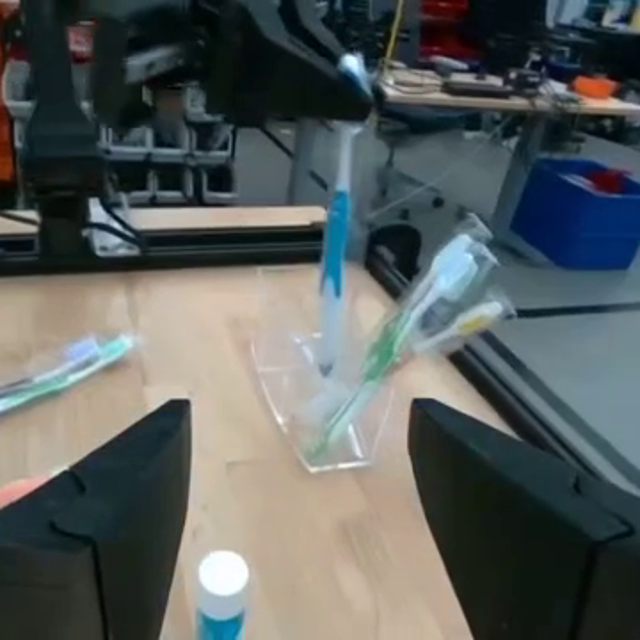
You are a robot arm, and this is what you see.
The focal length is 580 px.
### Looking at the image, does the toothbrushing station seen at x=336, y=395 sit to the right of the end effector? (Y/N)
Y

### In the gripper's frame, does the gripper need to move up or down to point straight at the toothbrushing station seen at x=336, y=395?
For pointing at the toothbrushing station seen at x=336, y=395, the required vertical shift in the tool frame is down.

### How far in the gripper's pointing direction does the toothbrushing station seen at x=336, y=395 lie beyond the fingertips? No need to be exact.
Depth-wise, along the approach, the toothbrushing station seen at x=336, y=395 lies in front of the fingers by 27 cm.

